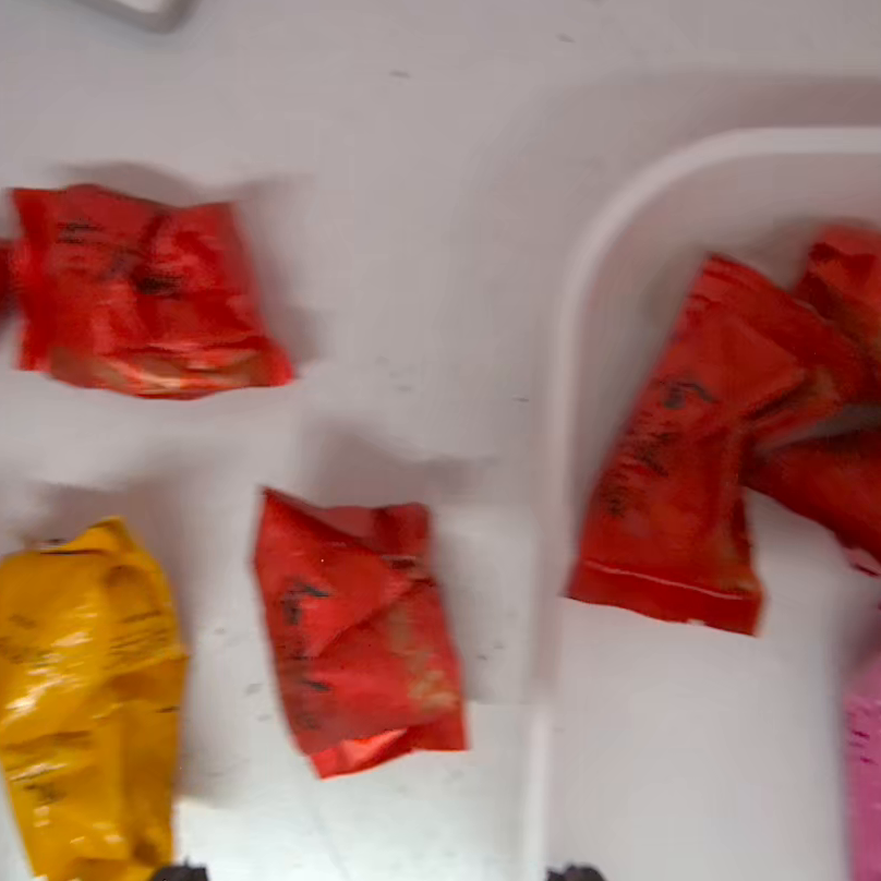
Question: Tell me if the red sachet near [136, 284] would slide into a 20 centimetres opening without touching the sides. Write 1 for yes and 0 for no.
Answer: 1

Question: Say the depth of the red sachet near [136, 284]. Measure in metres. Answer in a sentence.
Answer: Measured from the camera, the red sachet near [136, 284] is 0.227 metres away.

